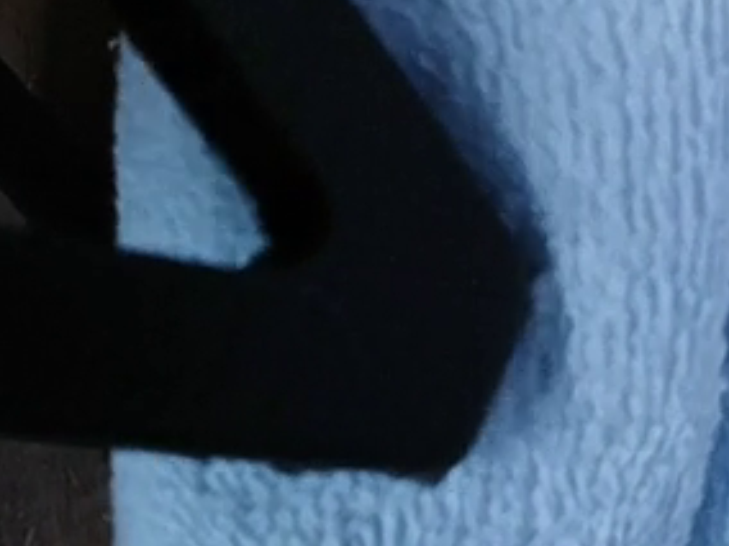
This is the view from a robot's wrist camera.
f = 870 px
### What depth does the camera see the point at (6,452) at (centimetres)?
13.8 centimetres.

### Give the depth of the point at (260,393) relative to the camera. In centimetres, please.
4.4 centimetres.

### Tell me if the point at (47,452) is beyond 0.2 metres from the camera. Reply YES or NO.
NO.

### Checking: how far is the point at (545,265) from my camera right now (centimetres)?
6.0 centimetres.

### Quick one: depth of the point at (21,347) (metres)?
0.037 metres.

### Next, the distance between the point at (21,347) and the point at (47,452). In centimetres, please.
10.6 centimetres.

